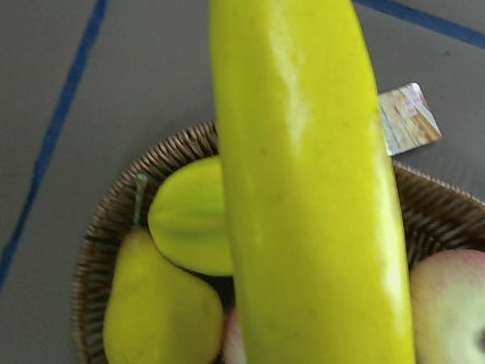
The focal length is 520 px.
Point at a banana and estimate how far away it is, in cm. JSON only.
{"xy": [314, 213], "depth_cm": 11.1}
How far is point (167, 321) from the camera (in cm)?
29.5
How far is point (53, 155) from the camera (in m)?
0.383
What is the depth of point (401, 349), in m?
0.117
